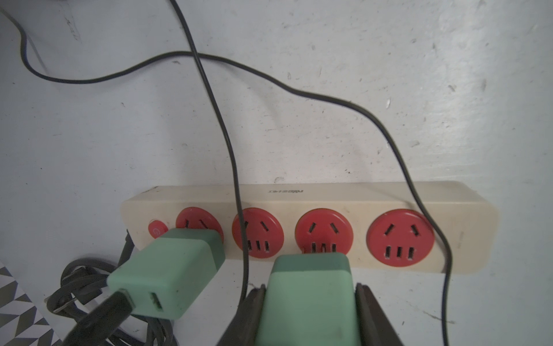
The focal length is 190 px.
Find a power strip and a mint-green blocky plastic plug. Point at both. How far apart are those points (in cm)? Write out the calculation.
Power strip: at (300, 218), depth: about 11.8 cm
Mint-green blocky plastic plug: at (166, 274), depth: about 9.8 cm
Gap across the image: about 7.4 cm
Depth gap = 11.8 - 9.8 = 2.0 cm
Distance = sqrt(gap across the image^2 + depth gap^2) = sqrt(7.4^2 + 2.0^2) = 7.7 cm
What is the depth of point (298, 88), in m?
0.123
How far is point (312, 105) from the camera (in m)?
0.125
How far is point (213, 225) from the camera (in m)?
0.132
